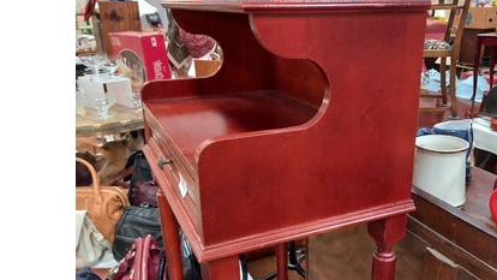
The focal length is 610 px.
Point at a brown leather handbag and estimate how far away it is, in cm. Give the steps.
Position in the image: (101, 202)
Endpoints: (78, 158), (113, 239)
Apparent span = sqrt((113 - 78)**2 + (239 - 158)**2) = 88 px
Actual span ~ 27.3 cm
Distance = focal length * actual span / apparent span = 610 * 27.3 / 88 = 189.2 cm
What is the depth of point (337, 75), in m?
0.915
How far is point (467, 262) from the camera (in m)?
1.029
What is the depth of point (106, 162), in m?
2.199
